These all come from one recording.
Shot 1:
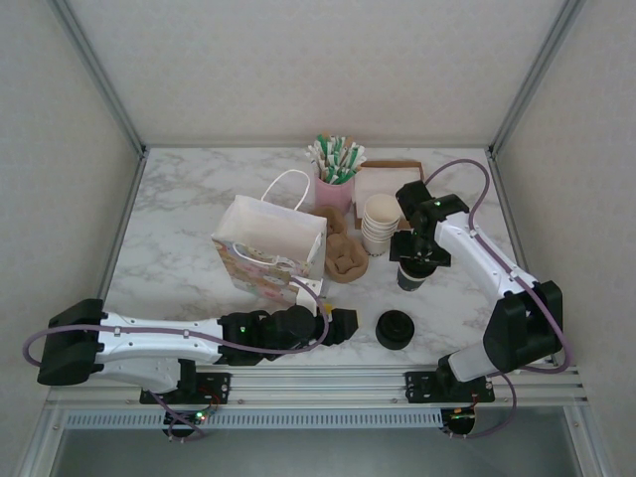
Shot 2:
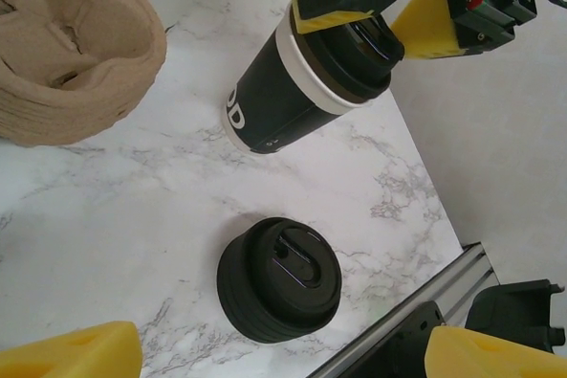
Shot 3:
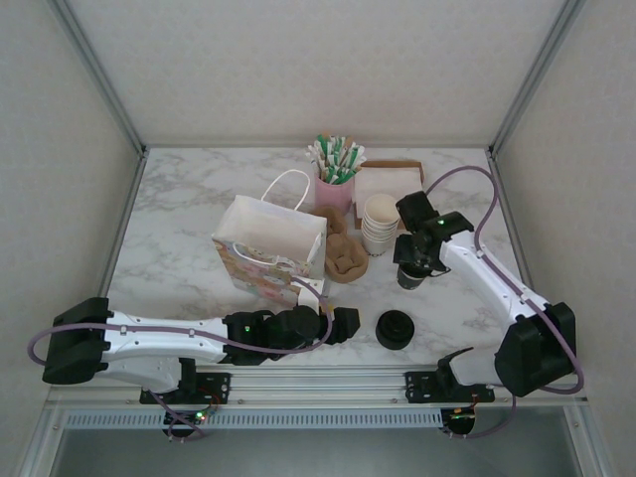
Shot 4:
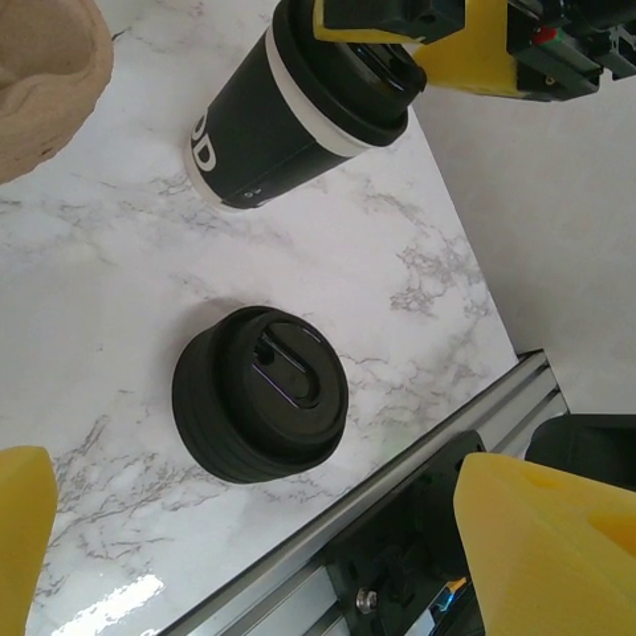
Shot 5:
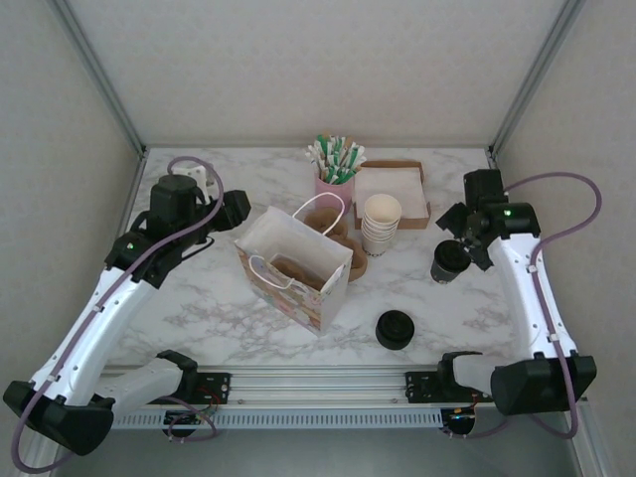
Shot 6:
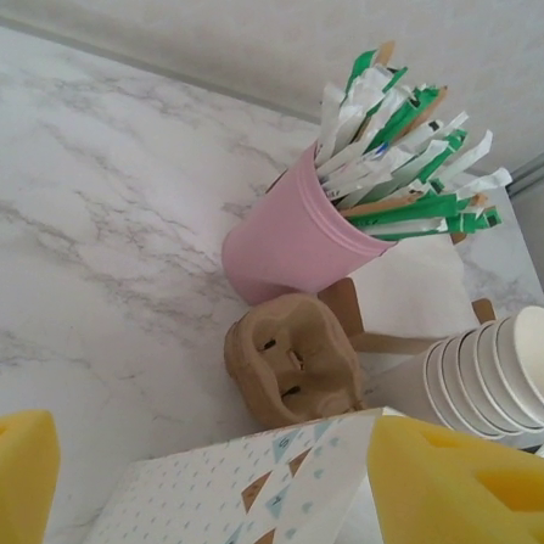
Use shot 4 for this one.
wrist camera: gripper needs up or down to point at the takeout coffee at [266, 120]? Up.
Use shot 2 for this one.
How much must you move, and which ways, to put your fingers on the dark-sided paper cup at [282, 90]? Left 0.4 cm / up 2.9 cm / forward 20.7 cm.
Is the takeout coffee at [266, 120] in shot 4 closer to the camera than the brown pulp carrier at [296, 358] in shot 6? Yes.
